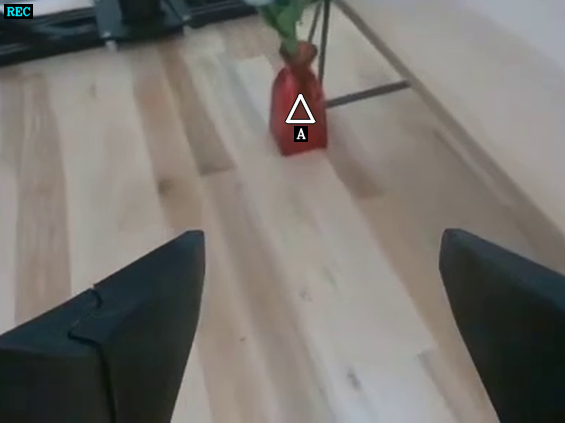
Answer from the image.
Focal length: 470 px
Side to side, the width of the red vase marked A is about 2.1 inches.
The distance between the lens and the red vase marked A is 18.1 inches.
